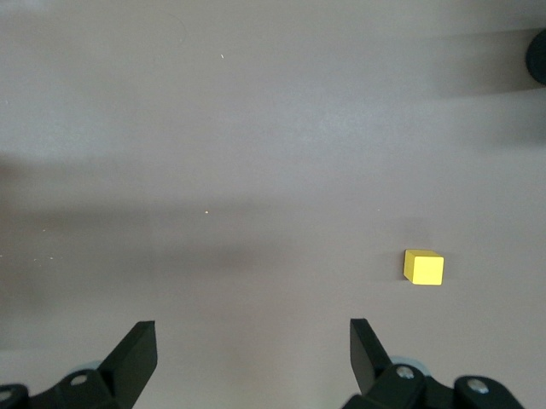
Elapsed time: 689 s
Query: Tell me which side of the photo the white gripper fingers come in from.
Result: The gripper fingers are black, not white, and they come in from the bottom.
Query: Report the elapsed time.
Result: 689 s
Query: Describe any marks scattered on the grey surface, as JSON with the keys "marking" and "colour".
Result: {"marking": "a few tiny specks", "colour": "white"}
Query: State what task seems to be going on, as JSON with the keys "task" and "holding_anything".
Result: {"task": "possibly reaching for a small yellow block to pick it up", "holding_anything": false}
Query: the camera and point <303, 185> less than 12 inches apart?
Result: Nope
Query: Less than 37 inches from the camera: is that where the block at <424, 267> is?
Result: Yep
